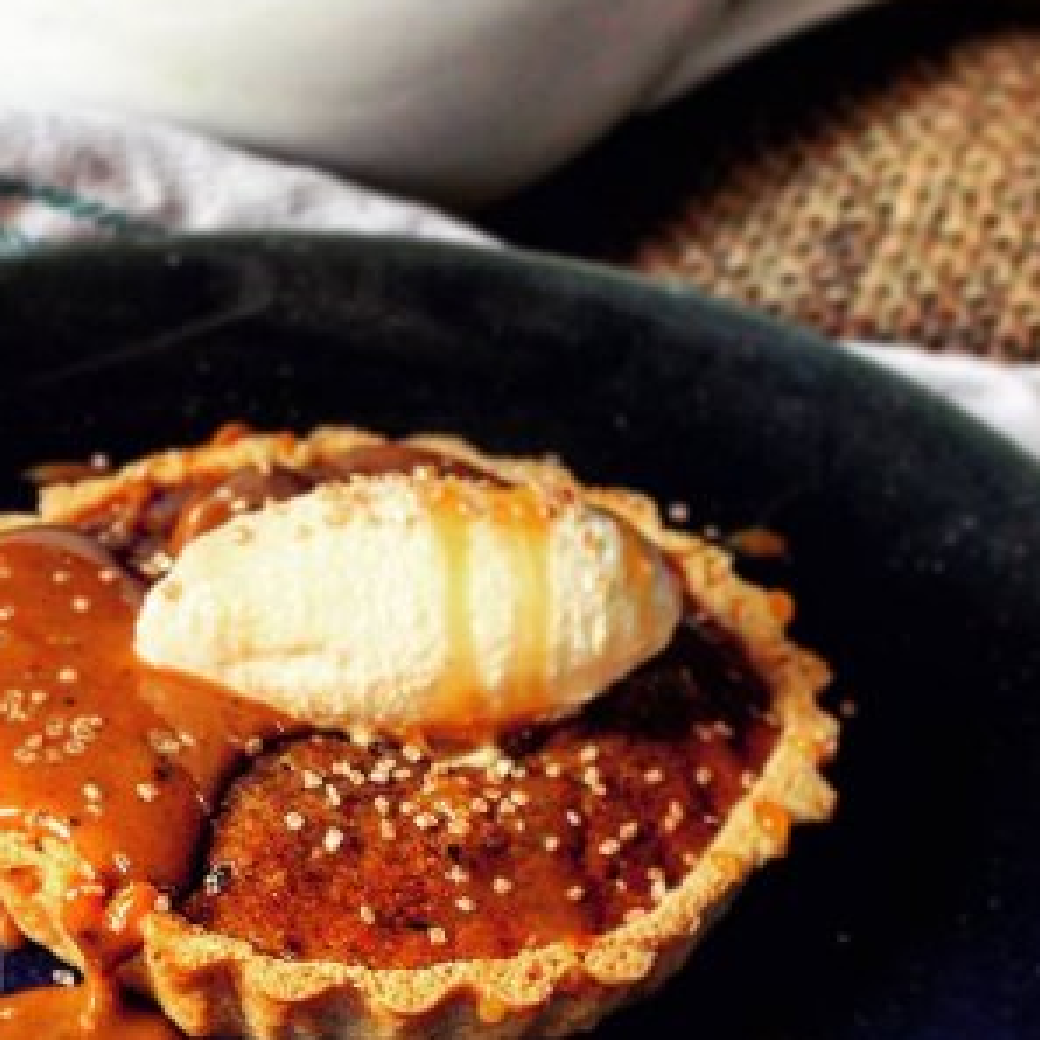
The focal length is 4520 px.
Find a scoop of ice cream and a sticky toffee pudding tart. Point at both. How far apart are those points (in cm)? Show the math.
Scoop of ice cream: at (418, 600), depth ≈ 52.2 cm
Sticky toffee pudding tart: at (274, 775), depth ≈ 52.8 cm
Offset across the image ≈ 2.6 cm
Depth offset = 52.8 - 52.2 = 0.6 cm
Distance = sqrt(offset across the image^2 + depth offset^2) = sqrt(2.6^2 + 0.6^2) = 2.7 cm
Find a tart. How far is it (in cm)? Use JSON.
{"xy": [432, 821], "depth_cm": 52.3}
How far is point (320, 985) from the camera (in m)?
0.509
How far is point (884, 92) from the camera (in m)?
0.712
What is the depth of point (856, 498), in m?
0.602
